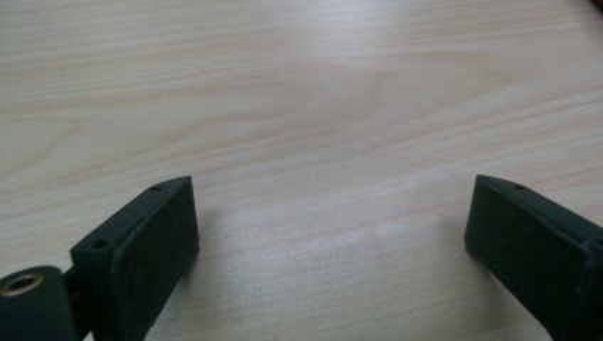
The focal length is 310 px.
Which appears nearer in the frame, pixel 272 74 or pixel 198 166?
pixel 198 166

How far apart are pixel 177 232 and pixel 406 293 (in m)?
0.067

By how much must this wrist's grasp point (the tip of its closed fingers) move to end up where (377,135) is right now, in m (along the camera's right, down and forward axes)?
(0.020, -0.021, 0.005)

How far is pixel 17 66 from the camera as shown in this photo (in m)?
0.137

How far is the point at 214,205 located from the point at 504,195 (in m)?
0.085

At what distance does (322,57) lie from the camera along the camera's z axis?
0.139 metres

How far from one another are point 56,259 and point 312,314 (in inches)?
3.22

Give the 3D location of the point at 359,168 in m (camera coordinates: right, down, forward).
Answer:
(0.021, -0.001, 0.112)

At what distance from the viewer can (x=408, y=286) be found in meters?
0.093

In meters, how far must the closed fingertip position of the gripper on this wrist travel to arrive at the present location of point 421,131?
0.044

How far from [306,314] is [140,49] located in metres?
0.135

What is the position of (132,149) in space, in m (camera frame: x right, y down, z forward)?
(-0.064, -0.008, 0.116)

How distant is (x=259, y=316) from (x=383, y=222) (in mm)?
48

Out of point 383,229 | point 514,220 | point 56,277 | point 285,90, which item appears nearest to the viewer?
point 56,277

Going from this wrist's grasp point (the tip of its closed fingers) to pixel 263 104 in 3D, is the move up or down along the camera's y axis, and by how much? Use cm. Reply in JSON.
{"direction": "up", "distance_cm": 3.5}

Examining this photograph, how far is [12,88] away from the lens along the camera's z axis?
130 millimetres

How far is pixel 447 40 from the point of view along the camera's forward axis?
0.145m

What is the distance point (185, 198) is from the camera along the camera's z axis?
8.1 centimetres

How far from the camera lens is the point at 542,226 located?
0.064 metres

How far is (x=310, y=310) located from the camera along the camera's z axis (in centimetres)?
9.0

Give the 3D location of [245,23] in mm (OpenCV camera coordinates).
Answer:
(-28, -72, 150)

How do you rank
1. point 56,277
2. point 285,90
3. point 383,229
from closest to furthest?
point 56,277
point 383,229
point 285,90

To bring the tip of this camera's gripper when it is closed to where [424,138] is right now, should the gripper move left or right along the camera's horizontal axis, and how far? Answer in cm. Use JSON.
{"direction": "right", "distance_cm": 3.7}

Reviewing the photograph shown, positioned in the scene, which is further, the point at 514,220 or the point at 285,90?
the point at 285,90

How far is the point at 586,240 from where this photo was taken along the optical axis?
5.7 cm

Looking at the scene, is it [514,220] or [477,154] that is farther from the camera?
[477,154]

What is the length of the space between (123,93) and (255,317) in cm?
10.5
